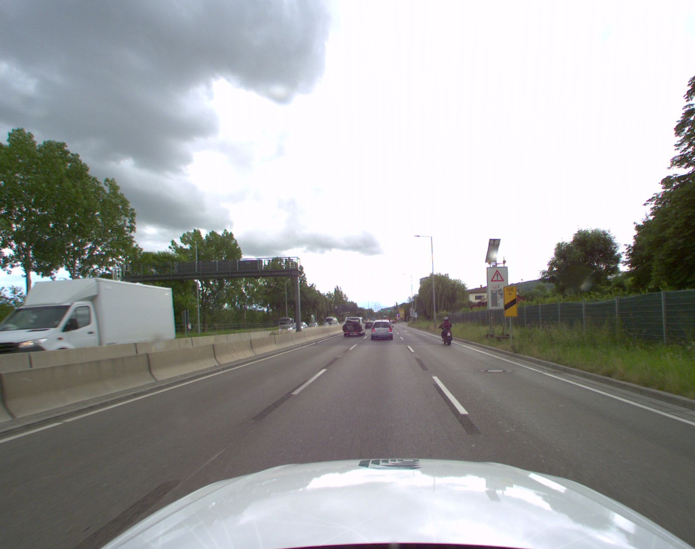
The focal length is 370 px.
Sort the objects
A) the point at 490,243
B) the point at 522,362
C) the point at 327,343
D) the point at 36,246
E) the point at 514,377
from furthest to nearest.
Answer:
the point at 36,246 → the point at 327,343 → the point at 490,243 → the point at 522,362 → the point at 514,377

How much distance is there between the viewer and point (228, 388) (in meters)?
8.76

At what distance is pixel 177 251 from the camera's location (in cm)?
6323

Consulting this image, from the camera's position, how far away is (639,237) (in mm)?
15965

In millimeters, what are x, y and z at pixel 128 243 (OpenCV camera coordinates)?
(-22409, -2854, 41458)

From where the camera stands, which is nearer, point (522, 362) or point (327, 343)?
point (522, 362)

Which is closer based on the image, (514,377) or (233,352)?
(514,377)

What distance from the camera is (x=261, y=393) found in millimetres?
7914

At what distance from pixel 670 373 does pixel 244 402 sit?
8.42 meters

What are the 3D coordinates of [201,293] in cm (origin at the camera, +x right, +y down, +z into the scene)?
(-2405, 347, 6463)

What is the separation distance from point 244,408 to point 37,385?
3.50 meters

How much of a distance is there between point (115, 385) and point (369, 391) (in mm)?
5506

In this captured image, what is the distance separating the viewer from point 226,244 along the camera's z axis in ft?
217

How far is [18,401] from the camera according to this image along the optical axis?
638cm

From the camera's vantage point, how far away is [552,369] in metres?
10.2

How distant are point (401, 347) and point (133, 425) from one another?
15565 mm

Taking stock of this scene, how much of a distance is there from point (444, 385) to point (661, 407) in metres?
4.03

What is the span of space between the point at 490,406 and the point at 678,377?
13.3 feet

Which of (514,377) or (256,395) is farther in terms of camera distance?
(514,377)

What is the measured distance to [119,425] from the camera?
19.2 ft

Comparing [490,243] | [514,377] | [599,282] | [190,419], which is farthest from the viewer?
[599,282]

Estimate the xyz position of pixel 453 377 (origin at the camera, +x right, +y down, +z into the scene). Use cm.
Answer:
(277, 266, 916)

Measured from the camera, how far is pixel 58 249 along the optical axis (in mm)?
36651
